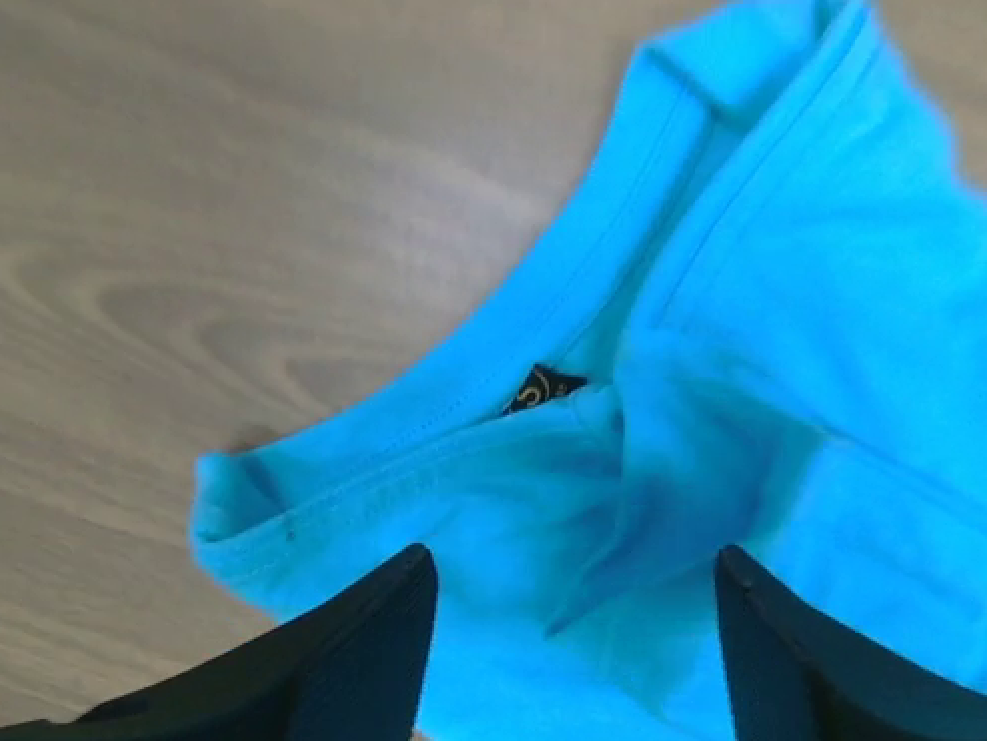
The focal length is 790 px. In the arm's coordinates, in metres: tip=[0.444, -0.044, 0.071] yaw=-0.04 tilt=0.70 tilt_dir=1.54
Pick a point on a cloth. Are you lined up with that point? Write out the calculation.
Cloth: at (845, 381)
Where the gripper would land, going straight down: (579, 509)
Error right in the image: about 0.065 m
Error up in the image: about 0.032 m
Image right, in the arm's axes = (cos(yaw), sin(yaw)) = (cos(-0.04), sin(-0.04)) = (0.999, -0.040)
Image up, in the arm's axes = (-sin(yaw), cos(yaw)) = (0.040, 0.999)
Move = error right * image right + error up * image up = 0.065 * (0.999, -0.040) + 0.032 * (0.040, 0.999) = (0.066, 0.029) m
Goal = tip + move = (0.444, -0.044) + (0.066, 0.029) = (0.510, -0.015) m
Length of the move = sqrt(0.066^2 + 0.029^2) = 0.072 m
Lined up (within 0.02 m)? 0.072 >= 0.02, so no
